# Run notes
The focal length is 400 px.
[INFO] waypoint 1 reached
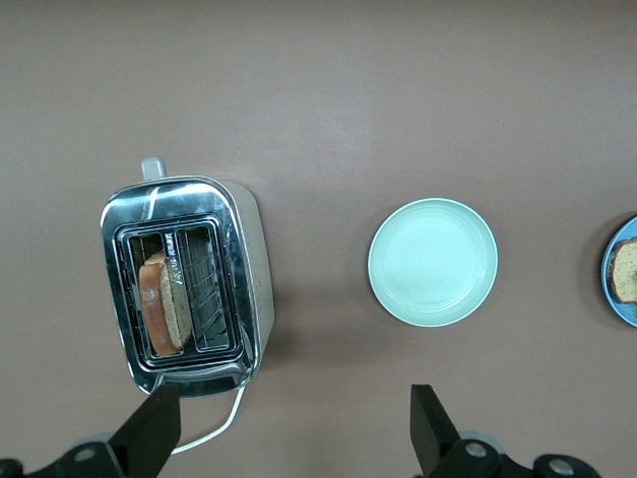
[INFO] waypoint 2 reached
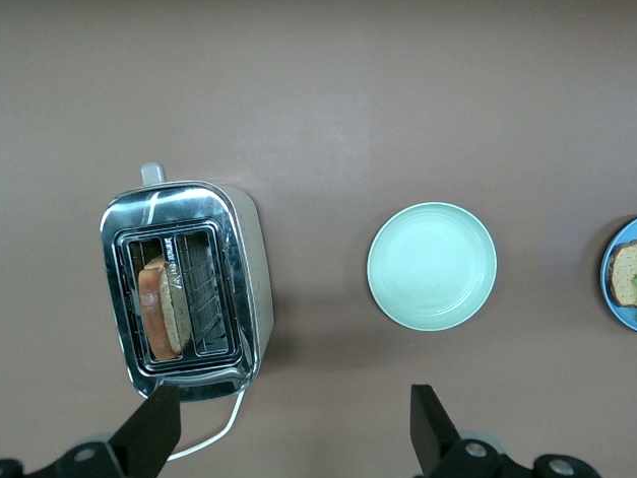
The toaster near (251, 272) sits 46.0 centimetres from the camera.
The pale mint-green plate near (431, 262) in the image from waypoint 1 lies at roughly 60.8 centimetres from the camera.
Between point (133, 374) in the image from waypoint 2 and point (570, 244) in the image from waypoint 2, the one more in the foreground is point (133, 374) in the image from waypoint 2.
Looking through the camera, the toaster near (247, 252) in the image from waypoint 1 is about 43.7 centimetres away.
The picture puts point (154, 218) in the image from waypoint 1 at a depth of 41.7 centimetres.
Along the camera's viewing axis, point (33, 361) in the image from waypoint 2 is 62.1 centimetres out.
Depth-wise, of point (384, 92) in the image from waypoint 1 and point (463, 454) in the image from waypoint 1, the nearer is point (463, 454) in the image from waypoint 1.
